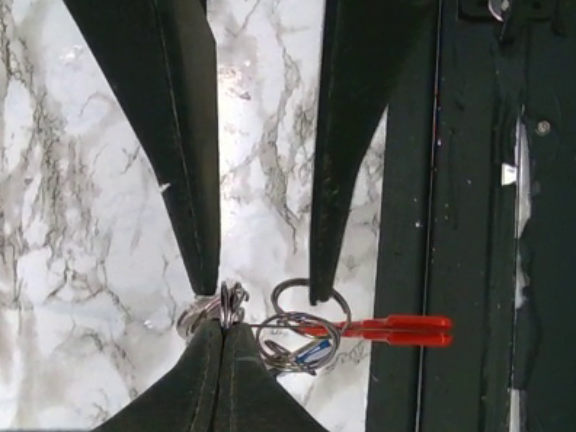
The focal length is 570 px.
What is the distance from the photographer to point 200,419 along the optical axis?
80 mm

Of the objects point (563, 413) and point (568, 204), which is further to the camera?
point (568, 204)

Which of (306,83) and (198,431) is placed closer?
(198,431)

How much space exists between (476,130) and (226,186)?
0.192 metres

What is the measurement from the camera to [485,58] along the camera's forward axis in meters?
0.450

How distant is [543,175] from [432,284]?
114mm

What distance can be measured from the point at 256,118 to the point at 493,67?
0.183m

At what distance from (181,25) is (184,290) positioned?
0.338 m

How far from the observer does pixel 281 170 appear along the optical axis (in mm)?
437

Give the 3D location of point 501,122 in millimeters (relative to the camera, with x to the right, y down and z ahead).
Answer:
(158, -69, 441)

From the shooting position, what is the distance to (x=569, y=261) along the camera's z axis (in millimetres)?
421

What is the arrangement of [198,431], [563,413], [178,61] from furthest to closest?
[563,413]
[178,61]
[198,431]

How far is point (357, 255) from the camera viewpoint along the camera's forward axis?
0.426 meters

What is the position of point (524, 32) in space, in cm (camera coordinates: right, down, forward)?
(17.7, -13.7, 45.2)

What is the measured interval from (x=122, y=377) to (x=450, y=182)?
28.4 cm

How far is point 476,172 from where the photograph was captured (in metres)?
0.436

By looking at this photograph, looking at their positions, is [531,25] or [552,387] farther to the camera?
[531,25]

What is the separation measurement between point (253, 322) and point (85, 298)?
130 millimetres

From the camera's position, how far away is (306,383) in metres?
0.409

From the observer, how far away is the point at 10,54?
458 millimetres

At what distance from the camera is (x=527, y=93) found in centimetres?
44.4

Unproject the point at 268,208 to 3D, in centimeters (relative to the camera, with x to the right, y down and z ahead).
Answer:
(-1.5, -0.5, 43.2)

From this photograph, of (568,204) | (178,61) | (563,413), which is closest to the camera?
(178,61)
